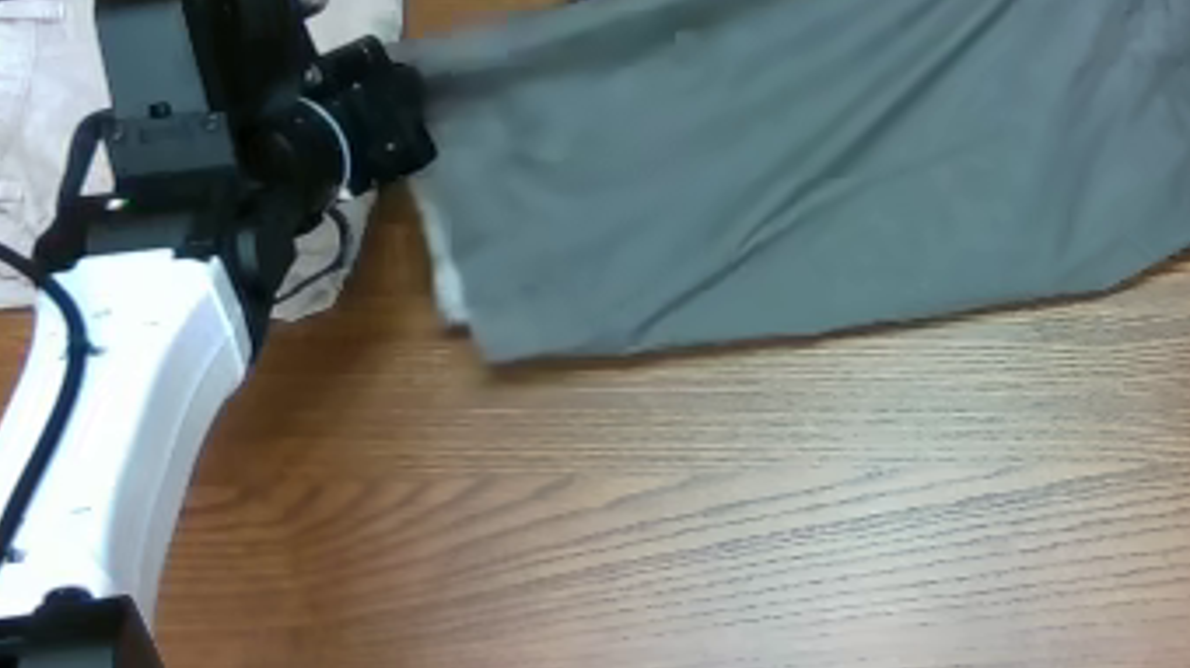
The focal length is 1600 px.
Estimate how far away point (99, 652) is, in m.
0.417
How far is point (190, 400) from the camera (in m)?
0.551
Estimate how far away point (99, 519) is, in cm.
46.8
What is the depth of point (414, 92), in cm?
83.7
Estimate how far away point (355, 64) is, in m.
0.745
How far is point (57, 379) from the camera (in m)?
0.519
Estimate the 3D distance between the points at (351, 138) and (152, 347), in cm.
22.8
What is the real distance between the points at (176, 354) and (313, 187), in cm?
18.1
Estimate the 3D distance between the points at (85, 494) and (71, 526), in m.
0.013
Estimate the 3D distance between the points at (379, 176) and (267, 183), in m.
0.121
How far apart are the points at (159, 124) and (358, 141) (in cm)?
12.4
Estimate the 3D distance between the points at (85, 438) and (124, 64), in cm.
19.2
